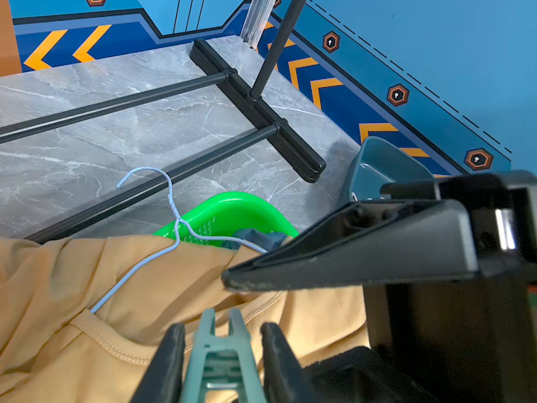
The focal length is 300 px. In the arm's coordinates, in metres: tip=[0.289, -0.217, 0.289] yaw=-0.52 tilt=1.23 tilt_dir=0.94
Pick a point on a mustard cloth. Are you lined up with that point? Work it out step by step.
Mustard cloth: pixel (26, 369)
Where the gripper would land if it went straight down: (226, 339)
Offset right in the picture: about -0.086 m
Offset up in the picture: about 0.017 m, ignoring height (the point only appears below the landing spot because of the viewpoint)
Picture right, in the arm's axes = (cos(yaw), sin(yaw)) = (cos(-0.52), sin(-0.52)) = (0.868, -0.497)
Picture up, in the arm's axes = (-sin(yaw), cos(yaw)) = (0.497, 0.868)
Move = offset right * picture right + offset up * picture up = -0.086 * (0.868, -0.497) + 0.017 * (0.497, 0.868) = (-0.066, 0.057) m
Target = tip + move = (0.289, -0.217) + (-0.066, 0.057) = (0.223, -0.160) m
Distance to move = sqrt((-0.066)^2 + 0.057^2) = 0.087 m
Lined up (within 0.02 m)? 0.087 >= 0.02, so no
